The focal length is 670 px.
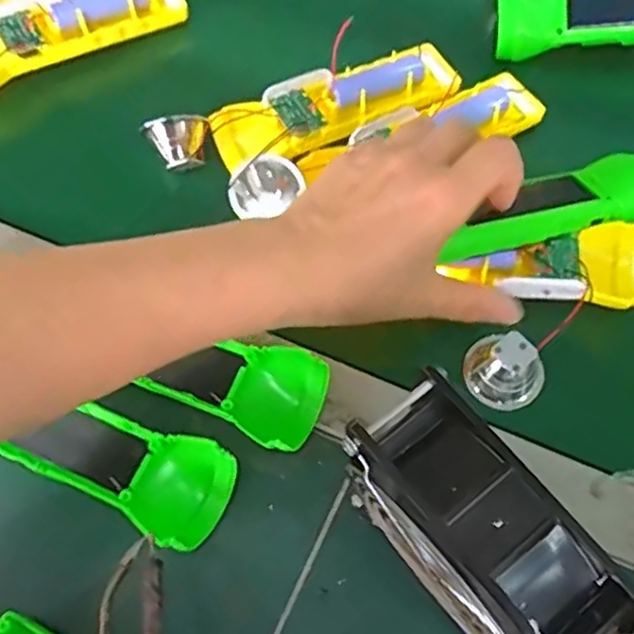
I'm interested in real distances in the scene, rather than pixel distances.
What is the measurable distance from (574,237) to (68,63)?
1.195 ft

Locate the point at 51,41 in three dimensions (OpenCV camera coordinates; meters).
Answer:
(-0.178, -0.184, 0.480)

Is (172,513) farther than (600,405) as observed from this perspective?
No

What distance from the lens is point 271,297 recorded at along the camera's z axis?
287mm

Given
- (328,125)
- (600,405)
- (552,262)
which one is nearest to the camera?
(552,262)

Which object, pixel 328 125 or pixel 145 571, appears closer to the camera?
pixel 145 571

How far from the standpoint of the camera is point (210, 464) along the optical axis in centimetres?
34.2

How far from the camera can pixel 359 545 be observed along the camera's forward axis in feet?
1.081

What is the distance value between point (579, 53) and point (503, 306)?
0.253m

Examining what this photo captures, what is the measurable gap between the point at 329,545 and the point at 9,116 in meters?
0.375

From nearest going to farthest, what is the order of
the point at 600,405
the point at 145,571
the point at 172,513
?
1. the point at 145,571
2. the point at 172,513
3. the point at 600,405

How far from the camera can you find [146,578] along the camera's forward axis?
271mm

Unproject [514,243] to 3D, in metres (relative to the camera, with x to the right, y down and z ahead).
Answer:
(0.107, -0.039, 0.363)

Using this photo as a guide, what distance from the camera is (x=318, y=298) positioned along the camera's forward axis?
29.6 cm

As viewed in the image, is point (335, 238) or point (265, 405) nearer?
point (335, 238)

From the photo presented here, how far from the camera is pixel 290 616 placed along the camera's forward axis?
31.8cm

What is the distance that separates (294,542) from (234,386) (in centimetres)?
8.6

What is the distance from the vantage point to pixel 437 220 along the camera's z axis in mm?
302

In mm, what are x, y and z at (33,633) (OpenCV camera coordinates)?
(-131, 147, 310)

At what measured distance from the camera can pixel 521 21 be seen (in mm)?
462

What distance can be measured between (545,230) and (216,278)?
7.56 inches

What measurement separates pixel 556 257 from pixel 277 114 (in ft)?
0.641

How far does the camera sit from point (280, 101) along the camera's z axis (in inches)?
17.40
